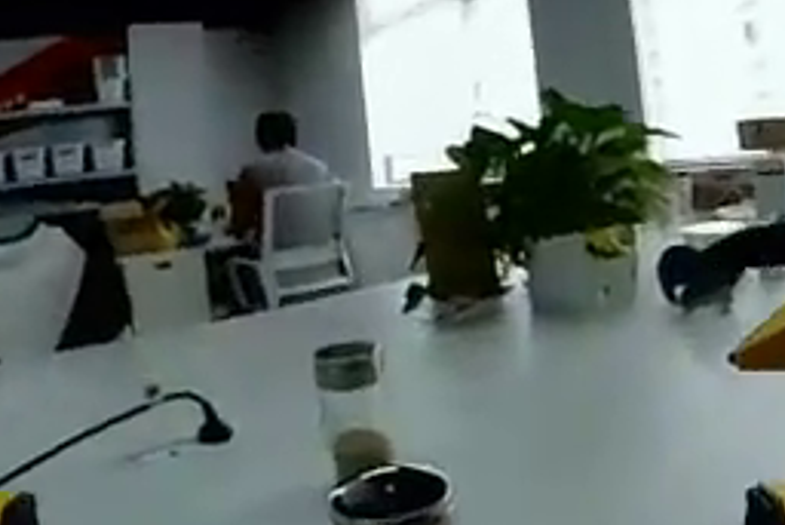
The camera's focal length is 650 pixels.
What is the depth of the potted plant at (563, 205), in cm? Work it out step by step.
Actual size ~ 30.6 cm
Opposite edges: (495, 240), (657, 159)
Apparent size = sqrt((657 - 495)**2 + (240 - 159)**2) = 181 px
Depth = focal length * actual size / apparent size = 650 * 30.6 / 181 = 109.9 cm
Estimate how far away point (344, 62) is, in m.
4.744
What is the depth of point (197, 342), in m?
1.088
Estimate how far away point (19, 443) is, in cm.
61.7
